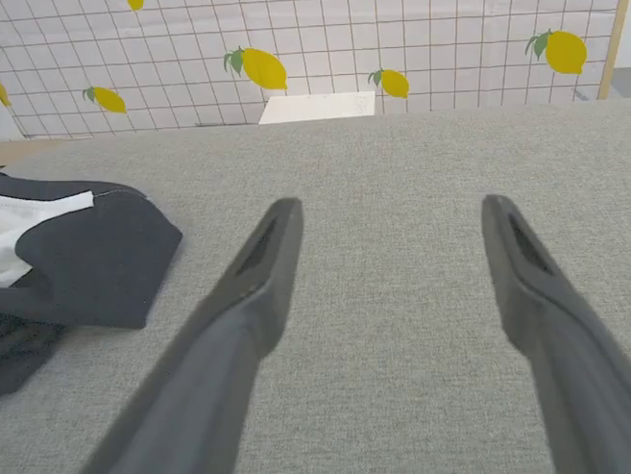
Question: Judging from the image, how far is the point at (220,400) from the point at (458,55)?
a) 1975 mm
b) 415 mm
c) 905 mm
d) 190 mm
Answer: c

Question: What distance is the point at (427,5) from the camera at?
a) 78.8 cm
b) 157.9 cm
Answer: a

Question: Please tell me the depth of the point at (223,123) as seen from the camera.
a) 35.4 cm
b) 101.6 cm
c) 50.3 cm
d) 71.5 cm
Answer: b

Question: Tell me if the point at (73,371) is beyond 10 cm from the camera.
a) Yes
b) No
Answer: a

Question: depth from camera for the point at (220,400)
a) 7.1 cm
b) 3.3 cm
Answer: a

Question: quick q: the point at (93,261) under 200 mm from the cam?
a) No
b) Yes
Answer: a

